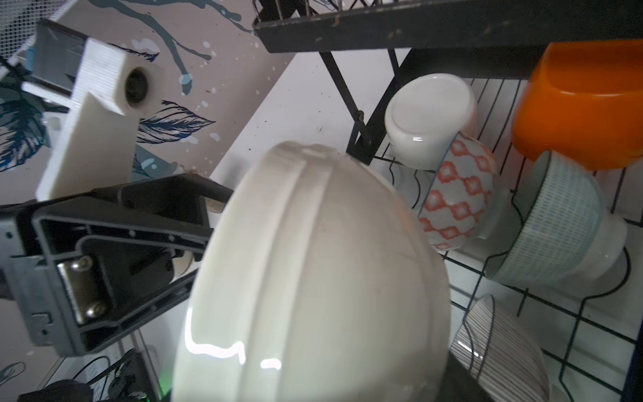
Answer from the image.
range to the surface at (336, 22)	119mm
the surface at (181, 386) camera depth	51mm
less depth (the surface at (61, 265) vs the surface at (599, 247))	The surface at (61, 265)
estimated depth of the surface at (373, 154)	348mm
